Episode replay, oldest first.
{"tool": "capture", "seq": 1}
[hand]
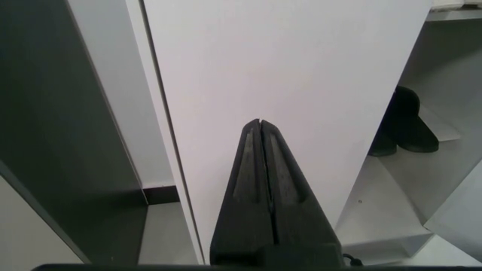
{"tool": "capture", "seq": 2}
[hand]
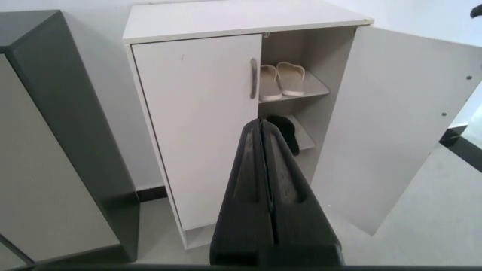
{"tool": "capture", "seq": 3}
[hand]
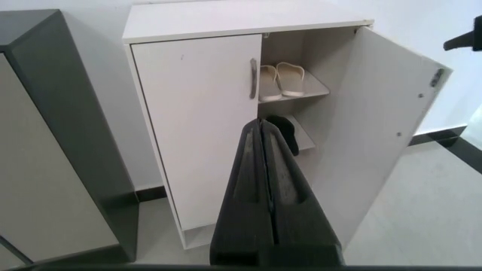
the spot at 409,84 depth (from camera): 48.4 centimetres
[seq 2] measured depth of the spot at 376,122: 66.2 centimetres
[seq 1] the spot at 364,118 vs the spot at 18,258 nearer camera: The spot at 364,118
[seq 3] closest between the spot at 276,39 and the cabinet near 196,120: The cabinet near 196,120
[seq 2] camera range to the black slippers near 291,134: 86.0 centimetres
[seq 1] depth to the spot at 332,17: 21.6 centimetres
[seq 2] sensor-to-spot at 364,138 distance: 70.5 centimetres
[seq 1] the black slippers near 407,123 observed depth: 44.7 centimetres
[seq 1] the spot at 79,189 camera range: 41.2 centimetres
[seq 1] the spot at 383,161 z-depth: 66.4 centimetres
